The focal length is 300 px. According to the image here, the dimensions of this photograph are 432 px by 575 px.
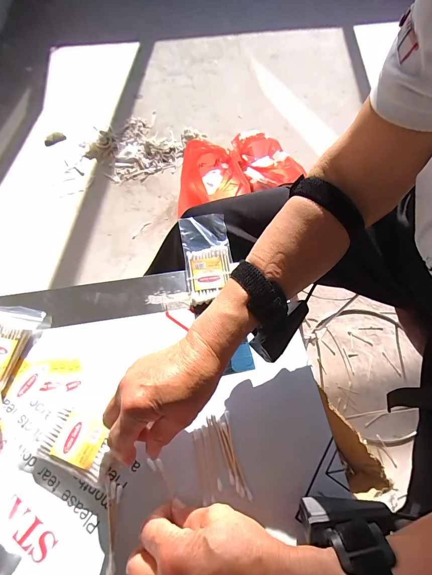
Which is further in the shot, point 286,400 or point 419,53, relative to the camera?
point 286,400

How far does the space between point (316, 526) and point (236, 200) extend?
14.81 inches

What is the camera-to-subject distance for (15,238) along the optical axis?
988 mm

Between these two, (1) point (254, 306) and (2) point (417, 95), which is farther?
(1) point (254, 306)

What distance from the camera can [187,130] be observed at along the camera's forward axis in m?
1.177

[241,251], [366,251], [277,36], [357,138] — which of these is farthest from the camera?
[277,36]

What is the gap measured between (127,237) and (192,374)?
0.837m

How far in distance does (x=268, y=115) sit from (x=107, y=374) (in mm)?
1303

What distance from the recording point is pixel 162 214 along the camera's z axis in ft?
3.388

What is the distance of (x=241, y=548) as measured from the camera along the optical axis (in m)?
0.209

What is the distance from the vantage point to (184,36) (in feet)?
5.528

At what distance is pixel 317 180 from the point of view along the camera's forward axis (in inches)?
10.65

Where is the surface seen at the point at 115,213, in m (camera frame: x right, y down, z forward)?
(-0.354, -0.260, 1.047)

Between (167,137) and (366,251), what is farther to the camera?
(167,137)

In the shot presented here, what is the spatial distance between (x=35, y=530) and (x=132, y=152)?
1186 millimetres

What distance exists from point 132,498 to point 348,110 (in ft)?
5.148

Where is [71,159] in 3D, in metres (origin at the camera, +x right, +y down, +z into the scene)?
(-0.558, -0.494, 1.144)

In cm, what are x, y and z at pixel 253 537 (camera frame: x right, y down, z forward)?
(2.8, 18.3, 21.7)

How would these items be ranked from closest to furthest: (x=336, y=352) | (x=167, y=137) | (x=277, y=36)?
(x=336, y=352) → (x=167, y=137) → (x=277, y=36)

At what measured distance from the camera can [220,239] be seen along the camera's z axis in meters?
0.417

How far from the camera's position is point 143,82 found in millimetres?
1400

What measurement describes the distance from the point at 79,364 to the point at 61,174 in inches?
39.91

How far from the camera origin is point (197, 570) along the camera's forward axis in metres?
0.200
